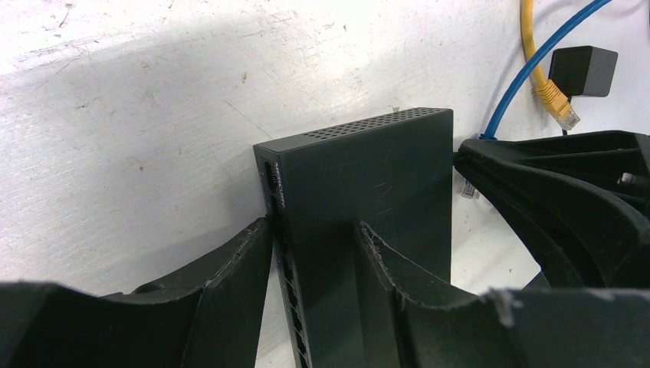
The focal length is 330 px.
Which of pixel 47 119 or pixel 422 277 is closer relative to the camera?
pixel 422 277

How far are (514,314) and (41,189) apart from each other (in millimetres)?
134

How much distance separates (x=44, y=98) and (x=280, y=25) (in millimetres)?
86

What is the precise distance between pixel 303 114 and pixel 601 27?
0.995 ft

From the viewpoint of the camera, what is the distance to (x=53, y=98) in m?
0.103

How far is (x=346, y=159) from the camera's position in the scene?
140 mm

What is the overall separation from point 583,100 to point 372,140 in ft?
0.899

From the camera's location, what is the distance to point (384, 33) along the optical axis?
165 millimetres

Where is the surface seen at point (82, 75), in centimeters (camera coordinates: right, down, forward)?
(-7.7, -3.6, 10.5)

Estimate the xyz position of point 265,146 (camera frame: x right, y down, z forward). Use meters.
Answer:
(-0.023, -0.017, 0.136)

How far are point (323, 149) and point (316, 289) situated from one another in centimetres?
6.2

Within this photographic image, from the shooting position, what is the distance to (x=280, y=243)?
5.68 inches

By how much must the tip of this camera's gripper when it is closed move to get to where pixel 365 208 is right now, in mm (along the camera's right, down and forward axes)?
(24, -8, 2)

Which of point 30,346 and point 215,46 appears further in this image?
point 215,46

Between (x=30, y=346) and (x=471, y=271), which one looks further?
(x=471, y=271)

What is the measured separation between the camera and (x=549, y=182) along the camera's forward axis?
14.0 centimetres

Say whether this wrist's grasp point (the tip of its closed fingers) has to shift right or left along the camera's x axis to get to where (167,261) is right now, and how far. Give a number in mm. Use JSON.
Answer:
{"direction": "left", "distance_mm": 58}

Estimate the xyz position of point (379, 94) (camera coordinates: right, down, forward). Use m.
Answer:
(0.029, -0.049, 0.172)

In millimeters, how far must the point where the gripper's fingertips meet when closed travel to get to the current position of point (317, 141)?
39

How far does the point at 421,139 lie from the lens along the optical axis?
0.161m

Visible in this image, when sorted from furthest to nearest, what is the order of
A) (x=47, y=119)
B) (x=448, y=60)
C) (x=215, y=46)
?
(x=448, y=60)
(x=215, y=46)
(x=47, y=119)

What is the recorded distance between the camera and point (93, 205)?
0.115 m

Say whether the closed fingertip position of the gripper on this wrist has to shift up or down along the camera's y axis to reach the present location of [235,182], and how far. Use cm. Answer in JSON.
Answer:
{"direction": "up", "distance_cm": 1.9}

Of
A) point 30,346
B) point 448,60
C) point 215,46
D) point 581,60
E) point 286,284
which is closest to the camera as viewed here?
point 30,346

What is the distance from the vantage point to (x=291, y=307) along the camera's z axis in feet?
0.513

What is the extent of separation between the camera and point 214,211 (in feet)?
0.457

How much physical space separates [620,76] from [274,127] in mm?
382
